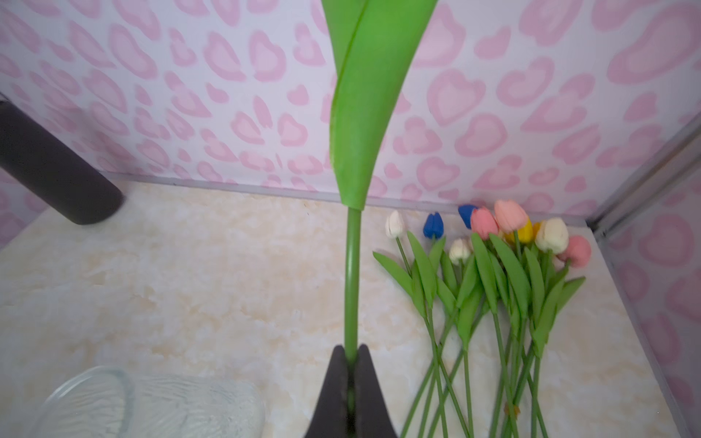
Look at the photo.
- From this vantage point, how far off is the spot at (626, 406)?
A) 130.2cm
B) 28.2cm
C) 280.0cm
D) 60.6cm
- B
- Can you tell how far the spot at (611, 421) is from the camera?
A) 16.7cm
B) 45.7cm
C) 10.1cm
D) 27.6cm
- D
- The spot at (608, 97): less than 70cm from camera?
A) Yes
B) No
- A
